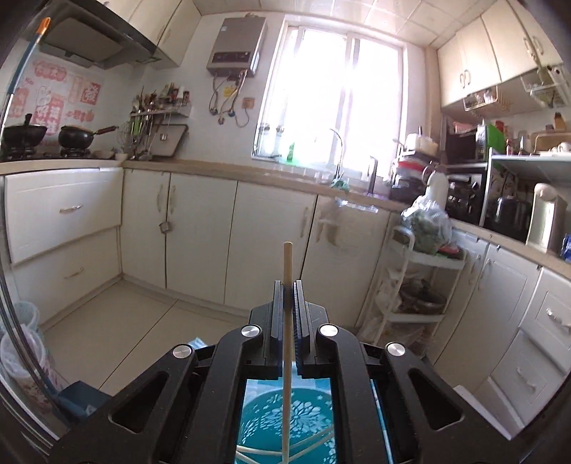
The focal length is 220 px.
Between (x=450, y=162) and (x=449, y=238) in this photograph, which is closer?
(x=449, y=238)

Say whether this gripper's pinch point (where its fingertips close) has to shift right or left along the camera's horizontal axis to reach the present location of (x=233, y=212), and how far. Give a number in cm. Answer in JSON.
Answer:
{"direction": "left", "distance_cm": 23.5}

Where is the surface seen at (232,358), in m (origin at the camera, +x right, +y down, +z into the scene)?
(-0.017, 0.042, 0.064)

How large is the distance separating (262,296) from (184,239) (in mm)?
499

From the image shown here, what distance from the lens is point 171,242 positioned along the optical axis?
1.058 m

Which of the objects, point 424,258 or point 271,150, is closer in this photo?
point 424,258

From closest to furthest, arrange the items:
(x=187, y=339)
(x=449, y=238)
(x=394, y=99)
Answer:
(x=449, y=238) → (x=187, y=339) → (x=394, y=99)

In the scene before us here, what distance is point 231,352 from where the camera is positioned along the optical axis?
2.61 inches

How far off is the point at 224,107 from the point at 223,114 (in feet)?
0.185

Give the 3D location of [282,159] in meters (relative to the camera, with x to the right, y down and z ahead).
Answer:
(-0.008, -0.518, 1.516)

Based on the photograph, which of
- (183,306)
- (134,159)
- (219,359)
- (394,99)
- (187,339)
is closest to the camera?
(219,359)

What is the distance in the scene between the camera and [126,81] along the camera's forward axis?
1.125m

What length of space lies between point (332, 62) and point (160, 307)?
2140 millimetres

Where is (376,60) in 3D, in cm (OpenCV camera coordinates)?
(79.2, -146.3, 132.3)

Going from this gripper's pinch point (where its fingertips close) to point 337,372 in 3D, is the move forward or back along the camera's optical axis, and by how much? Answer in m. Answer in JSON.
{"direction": "back", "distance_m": 0.071}

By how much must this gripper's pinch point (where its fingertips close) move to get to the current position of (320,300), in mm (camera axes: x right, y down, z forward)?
(187, 314, 947)

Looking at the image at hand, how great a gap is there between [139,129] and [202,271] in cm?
120.4

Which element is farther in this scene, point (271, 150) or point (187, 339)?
point (271, 150)

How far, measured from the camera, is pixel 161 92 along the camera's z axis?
1297mm

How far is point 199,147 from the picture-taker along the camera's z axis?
1447mm

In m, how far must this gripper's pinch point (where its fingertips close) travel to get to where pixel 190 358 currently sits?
0.076

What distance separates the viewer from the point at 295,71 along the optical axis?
1400 mm

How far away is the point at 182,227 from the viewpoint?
1.036 meters

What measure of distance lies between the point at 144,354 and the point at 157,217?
695mm

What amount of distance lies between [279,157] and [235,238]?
30.10 inches

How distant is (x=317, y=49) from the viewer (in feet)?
4.429

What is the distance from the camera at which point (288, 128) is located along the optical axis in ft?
4.870
